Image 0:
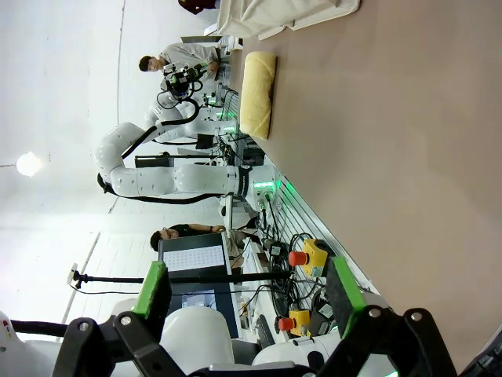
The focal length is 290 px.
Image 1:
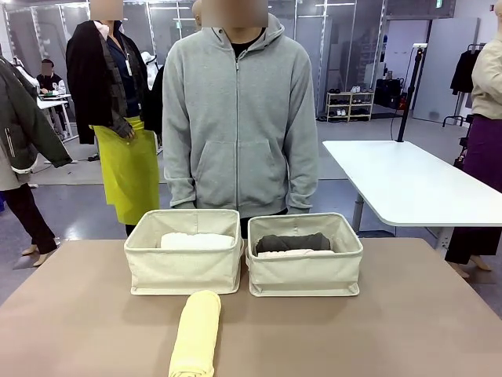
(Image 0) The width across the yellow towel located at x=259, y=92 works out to 8.2 centimetres.
